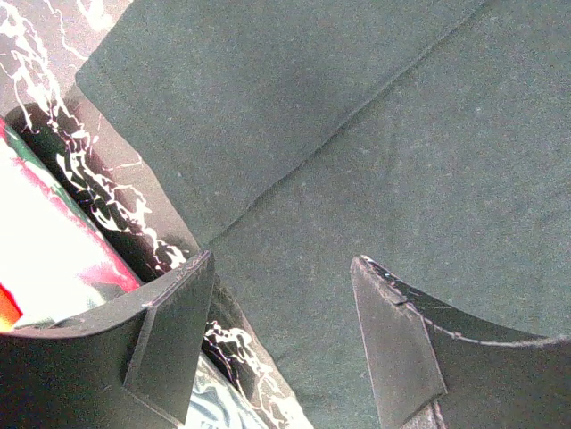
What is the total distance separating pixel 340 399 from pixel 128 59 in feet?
0.90

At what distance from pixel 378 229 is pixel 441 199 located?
39 mm

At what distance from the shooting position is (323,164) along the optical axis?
0.687 ft

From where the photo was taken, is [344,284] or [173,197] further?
[173,197]

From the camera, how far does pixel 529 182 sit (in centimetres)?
17.5

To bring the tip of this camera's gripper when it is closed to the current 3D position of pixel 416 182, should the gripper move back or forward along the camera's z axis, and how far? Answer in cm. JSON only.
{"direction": "forward", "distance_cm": 4.5}

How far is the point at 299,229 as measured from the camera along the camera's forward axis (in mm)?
226

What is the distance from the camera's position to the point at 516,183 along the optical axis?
178 mm

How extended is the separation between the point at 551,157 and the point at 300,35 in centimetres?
14.4

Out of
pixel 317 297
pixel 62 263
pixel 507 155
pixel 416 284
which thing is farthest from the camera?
pixel 62 263

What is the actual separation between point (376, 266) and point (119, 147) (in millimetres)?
218

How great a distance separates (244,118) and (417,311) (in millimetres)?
166

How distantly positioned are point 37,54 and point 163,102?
12.3cm

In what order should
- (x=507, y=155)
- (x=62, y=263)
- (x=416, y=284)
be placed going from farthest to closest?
(x=62, y=263) → (x=416, y=284) → (x=507, y=155)

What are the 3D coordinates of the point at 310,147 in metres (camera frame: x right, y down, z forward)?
(0.014, -0.042, 0.208)

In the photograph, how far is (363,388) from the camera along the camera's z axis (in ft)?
0.80

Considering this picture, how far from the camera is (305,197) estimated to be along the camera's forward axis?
0.718 ft

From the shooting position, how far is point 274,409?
0.28 metres

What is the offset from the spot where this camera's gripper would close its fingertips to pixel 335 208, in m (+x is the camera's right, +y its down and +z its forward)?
(0.032, -0.025, 0.065)

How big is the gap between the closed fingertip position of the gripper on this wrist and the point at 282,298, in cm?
10.3

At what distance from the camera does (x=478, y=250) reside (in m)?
0.19

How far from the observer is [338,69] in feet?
0.63

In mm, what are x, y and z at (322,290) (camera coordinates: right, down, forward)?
(24, 48, 233)

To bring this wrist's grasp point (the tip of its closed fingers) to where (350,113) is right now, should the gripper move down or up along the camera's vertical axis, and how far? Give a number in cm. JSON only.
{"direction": "up", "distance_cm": 7.7}

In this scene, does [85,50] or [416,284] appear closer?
[416,284]

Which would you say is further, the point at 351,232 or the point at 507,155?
the point at 351,232

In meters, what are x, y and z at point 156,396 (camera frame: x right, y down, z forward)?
(-0.033, 0.046, 0.088)
